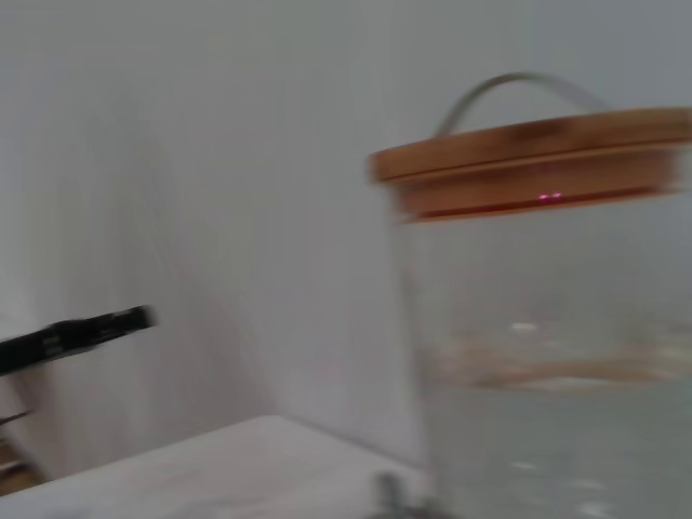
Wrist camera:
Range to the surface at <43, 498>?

~78cm

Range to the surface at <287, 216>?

~91cm

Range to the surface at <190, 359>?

~124cm

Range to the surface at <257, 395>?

~107cm

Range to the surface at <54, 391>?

~209cm

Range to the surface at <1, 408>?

~250cm

